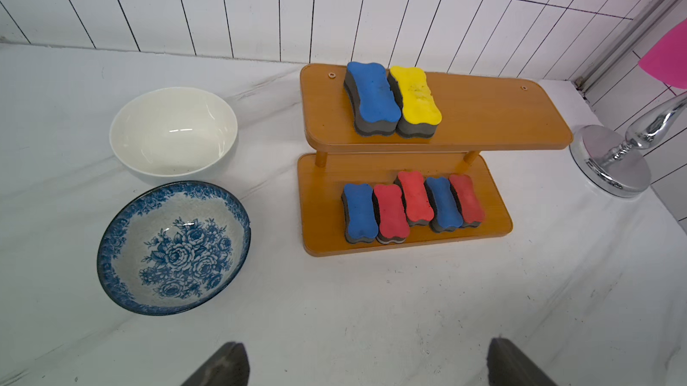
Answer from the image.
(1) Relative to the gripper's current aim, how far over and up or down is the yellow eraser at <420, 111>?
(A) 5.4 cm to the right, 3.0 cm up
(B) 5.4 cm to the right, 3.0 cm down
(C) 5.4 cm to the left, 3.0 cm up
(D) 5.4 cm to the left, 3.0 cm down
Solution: A
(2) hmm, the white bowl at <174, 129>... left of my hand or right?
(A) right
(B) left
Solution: B
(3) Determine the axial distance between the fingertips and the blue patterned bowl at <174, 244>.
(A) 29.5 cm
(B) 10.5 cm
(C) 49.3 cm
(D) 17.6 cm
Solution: D
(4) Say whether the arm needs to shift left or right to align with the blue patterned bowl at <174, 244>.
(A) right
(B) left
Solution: B
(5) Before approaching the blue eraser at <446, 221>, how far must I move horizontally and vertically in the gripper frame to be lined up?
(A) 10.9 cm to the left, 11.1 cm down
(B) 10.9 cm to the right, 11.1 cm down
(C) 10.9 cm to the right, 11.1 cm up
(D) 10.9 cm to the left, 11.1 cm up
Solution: B
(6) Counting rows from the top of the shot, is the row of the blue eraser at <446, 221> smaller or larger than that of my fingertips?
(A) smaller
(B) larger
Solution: A
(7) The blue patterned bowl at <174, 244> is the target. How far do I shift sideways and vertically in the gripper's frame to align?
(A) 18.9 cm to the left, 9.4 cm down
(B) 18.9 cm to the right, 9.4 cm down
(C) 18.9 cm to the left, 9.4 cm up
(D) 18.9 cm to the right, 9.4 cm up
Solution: A
